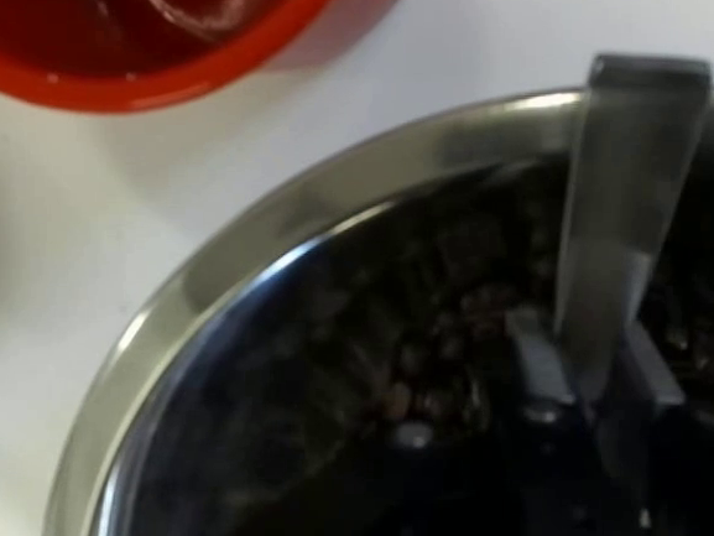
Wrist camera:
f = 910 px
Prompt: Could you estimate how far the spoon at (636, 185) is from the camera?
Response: about 13.4 cm

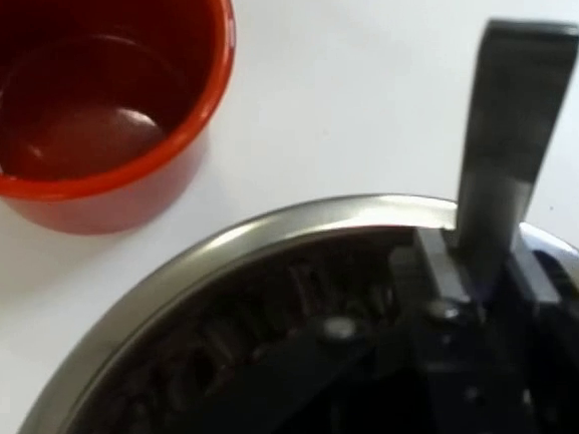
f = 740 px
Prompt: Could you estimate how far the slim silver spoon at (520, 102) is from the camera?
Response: about 12.8 cm

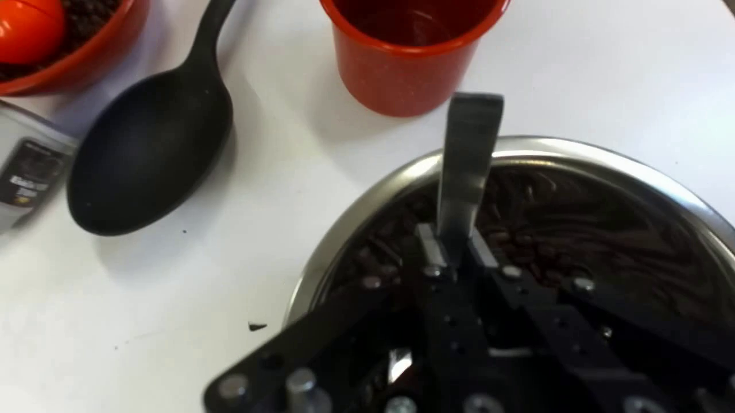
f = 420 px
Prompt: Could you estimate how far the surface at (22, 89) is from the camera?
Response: about 21.3 cm

